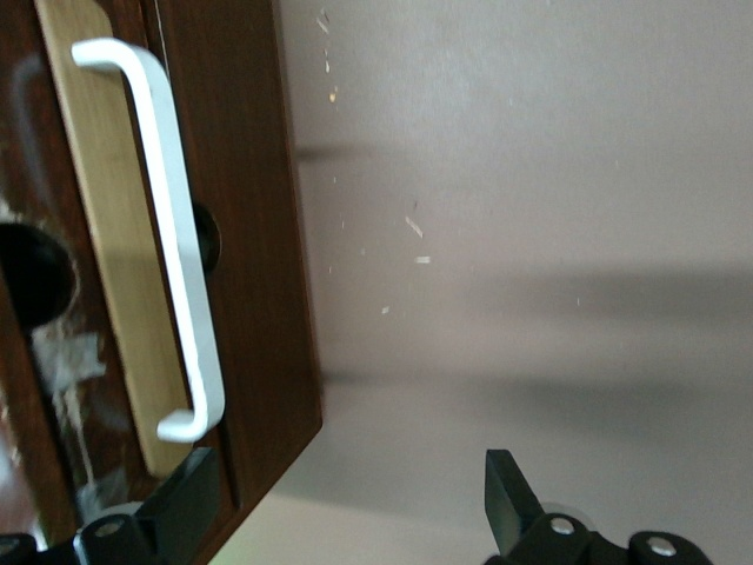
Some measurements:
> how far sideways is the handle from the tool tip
left 0.090 m
